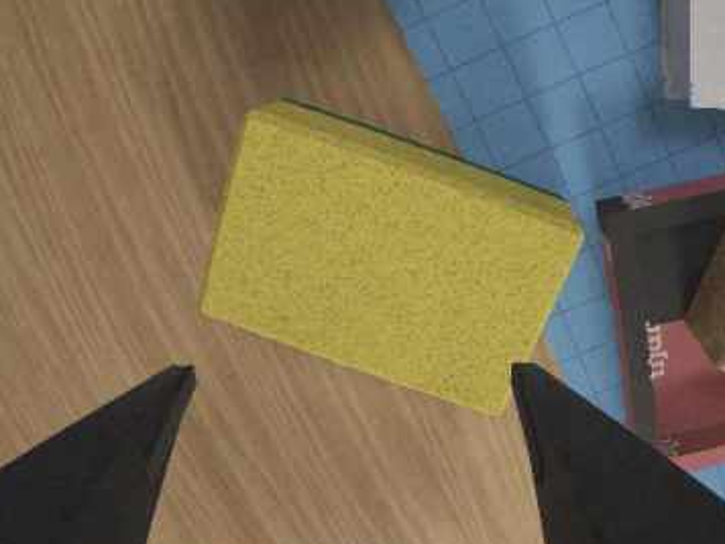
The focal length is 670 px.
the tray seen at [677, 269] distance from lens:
190 mm
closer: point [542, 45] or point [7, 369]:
Point [542, 45]
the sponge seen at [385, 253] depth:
169 mm
